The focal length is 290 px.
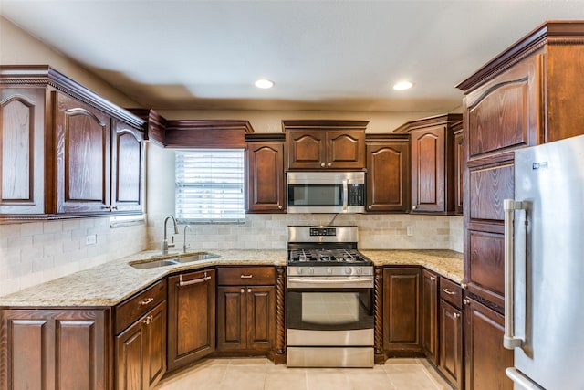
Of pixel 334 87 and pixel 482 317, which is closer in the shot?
pixel 482 317

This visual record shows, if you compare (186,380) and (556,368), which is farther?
(186,380)

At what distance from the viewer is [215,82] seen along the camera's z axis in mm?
2643

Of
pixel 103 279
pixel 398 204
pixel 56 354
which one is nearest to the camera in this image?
pixel 56 354

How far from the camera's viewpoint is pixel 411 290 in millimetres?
2713

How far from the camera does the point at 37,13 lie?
1.67 m

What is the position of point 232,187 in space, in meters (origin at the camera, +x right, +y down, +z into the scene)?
(-0.70, -0.09, 3.39)

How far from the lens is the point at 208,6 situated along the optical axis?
161 cm

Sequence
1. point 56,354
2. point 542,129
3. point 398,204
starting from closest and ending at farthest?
point 542,129 → point 56,354 → point 398,204

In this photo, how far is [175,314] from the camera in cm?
243

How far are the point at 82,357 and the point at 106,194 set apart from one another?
41.5 inches

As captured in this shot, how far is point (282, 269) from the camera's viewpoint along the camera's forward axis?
272cm

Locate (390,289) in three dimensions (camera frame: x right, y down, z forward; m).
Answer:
(0.92, 0.88, 2.71)

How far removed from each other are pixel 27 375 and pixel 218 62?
7.62ft

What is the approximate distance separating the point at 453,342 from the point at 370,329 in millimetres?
691

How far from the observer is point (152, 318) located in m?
2.13

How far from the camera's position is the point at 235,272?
8.91 feet

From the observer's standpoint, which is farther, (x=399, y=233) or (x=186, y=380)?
(x=399, y=233)

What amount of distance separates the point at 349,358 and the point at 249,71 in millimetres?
2667

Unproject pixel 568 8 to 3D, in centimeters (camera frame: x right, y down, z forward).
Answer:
(155, -104, 162)

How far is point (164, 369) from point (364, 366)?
172 cm

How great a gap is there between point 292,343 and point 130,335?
4.55 ft

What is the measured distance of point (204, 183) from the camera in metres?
3.36
